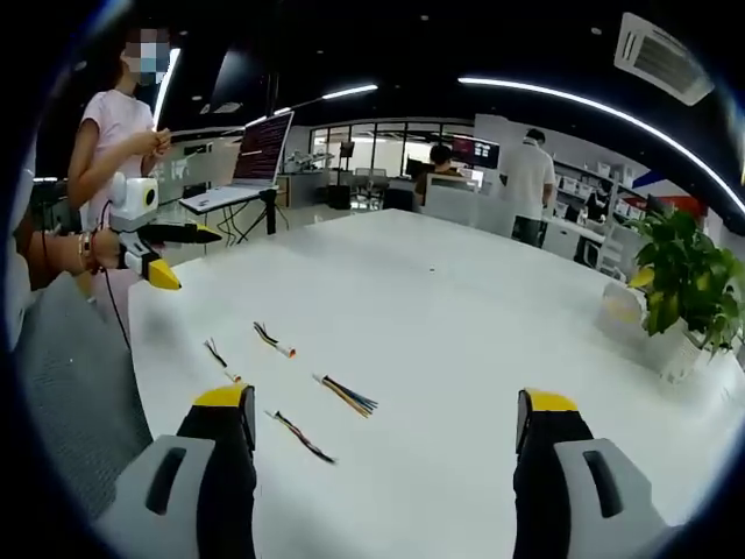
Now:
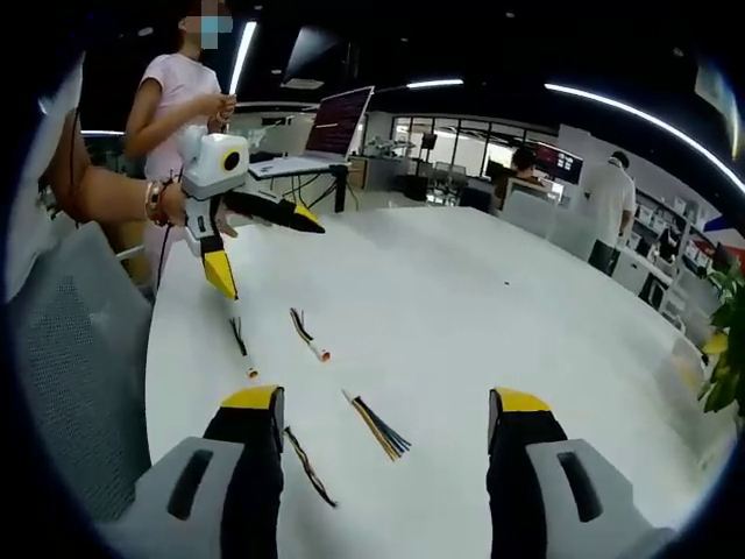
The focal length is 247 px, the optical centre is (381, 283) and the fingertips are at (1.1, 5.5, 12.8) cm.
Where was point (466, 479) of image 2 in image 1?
[436, 426]
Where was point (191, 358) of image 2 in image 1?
[179, 379]
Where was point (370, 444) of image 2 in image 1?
[344, 408]
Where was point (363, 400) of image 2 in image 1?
[330, 377]
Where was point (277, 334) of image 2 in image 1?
[246, 344]
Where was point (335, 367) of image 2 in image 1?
[302, 359]
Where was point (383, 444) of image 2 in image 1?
[355, 407]
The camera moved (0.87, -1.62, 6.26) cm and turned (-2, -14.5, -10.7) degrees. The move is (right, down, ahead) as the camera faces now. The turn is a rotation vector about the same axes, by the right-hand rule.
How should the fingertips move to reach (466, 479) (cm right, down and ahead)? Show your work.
Same point in image 1: (436, 426)
Lens distortion: too large to triangulate
Depth ≈ 14.5 cm
Right of the camera ≈ 6.9 cm
Down from the camera ≈ 16.0 cm
Offset = (right, down, depth) − fingertips = (6.9, 16.0, 14.5) − (1.1, 5.5, 12.8) = (5.8, 10.5, 1.7) cm
If I closed now, would that point be between the fingertips? no
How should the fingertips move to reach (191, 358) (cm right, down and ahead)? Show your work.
Same point in image 1: (179, 379)
Lens distortion: too large to triangulate
Depth ≈ 20.4 cm
Right of the camera ≈ -21.1 cm
Down from the camera ≈ 8.2 cm
Offset = (right, down, depth) − fingertips = (-21.1, 8.2, 20.4) − (1.1, 5.5, 12.8) = (-22.2, 2.7, 7.6) cm
If I closed now, would that point be between the fingertips? no
